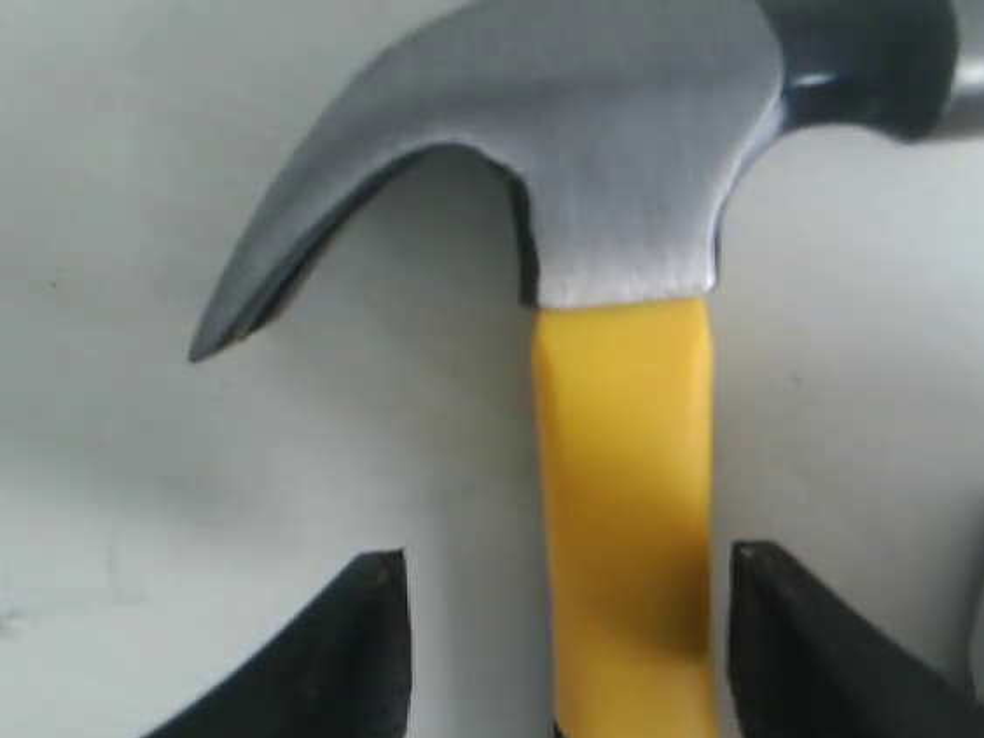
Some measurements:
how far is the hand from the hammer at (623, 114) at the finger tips 66 millimeters.
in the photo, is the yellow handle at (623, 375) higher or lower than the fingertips Higher.
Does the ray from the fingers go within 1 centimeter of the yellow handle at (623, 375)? No.
